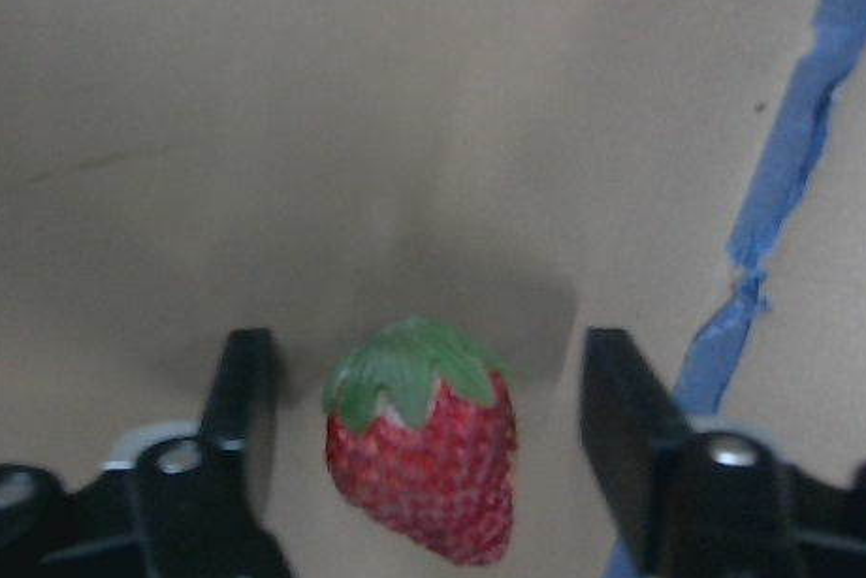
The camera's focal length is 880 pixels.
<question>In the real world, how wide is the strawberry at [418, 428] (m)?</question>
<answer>0.029</answer>
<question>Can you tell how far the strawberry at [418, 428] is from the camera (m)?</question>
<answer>0.127</answer>
